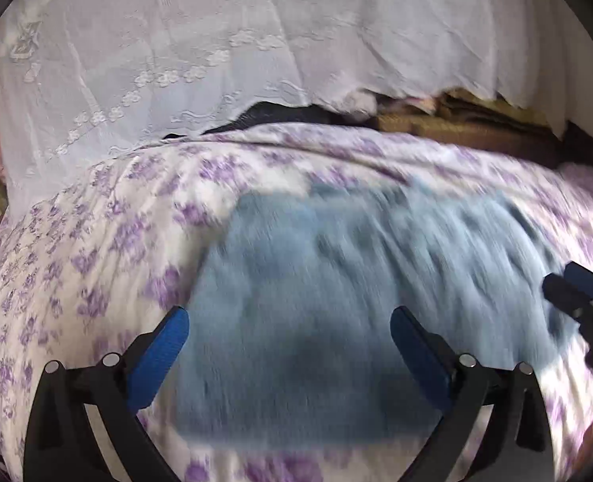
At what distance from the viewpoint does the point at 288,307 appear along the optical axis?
0.163 metres

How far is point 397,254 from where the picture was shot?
0.171 metres

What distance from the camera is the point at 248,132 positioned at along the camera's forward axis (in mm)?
403

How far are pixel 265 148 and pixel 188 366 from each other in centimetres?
33.7

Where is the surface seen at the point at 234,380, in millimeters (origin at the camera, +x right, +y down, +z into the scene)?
(-37, 85, 128)

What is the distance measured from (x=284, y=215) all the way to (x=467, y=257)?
16.2 centimetres

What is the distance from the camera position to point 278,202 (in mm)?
211

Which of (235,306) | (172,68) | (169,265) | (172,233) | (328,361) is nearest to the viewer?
(328,361)

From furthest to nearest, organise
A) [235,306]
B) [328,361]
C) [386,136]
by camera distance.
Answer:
[386,136]
[235,306]
[328,361]

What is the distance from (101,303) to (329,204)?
0.253 metres

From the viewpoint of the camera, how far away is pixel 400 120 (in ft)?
1.499

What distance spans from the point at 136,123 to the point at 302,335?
60.7 cm

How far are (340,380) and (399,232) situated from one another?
12.3 cm

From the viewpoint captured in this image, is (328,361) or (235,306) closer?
(328,361)

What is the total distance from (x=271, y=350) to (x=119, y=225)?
0.274m

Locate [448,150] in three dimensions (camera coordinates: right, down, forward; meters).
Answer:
(0.232, -0.137, 0.302)

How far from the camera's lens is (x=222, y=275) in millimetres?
186

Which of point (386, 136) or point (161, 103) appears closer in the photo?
point (386, 136)

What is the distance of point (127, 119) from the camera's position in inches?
17.20

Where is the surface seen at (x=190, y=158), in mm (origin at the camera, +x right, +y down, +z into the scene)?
(-171, -135, 356)

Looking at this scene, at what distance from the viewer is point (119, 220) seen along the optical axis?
279 mm

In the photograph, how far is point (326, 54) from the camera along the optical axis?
39.0cm

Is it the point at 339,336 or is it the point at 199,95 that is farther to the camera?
the point at 199,95
